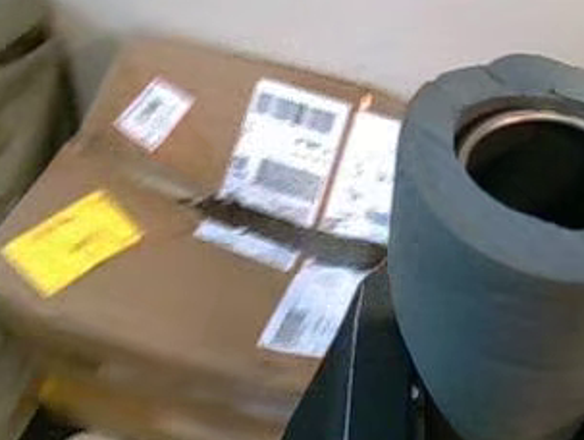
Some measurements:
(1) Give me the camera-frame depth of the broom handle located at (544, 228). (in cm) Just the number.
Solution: 5.8
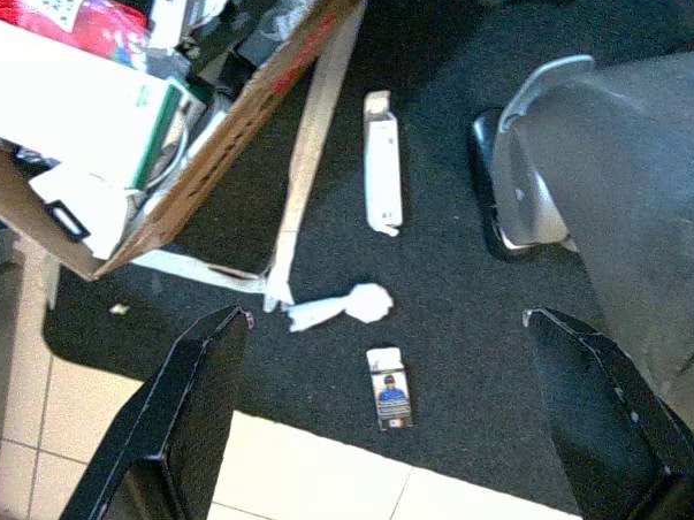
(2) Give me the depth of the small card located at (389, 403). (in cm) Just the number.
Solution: 65.2
